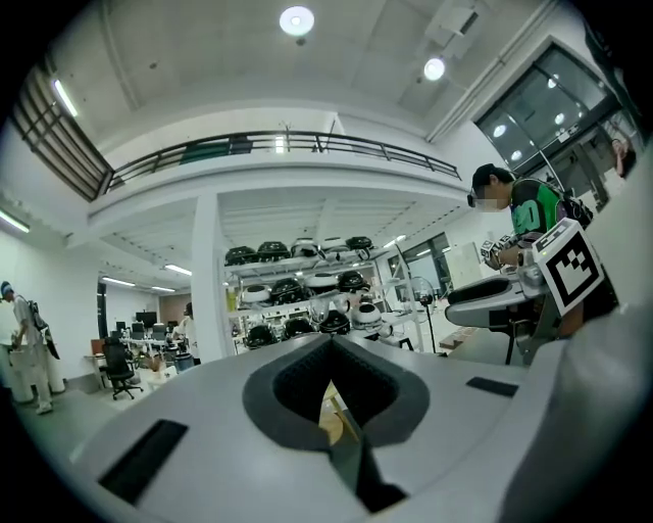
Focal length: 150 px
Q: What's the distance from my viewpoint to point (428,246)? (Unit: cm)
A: About 500.1 cm
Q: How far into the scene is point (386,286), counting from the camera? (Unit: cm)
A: About 163.5 cm
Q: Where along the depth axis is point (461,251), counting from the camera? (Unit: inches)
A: About 129.9 in
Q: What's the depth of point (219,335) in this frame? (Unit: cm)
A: About 104.9 cm
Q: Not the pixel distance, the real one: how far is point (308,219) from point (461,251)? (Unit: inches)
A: About 154.2 in
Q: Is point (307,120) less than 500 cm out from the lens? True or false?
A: True
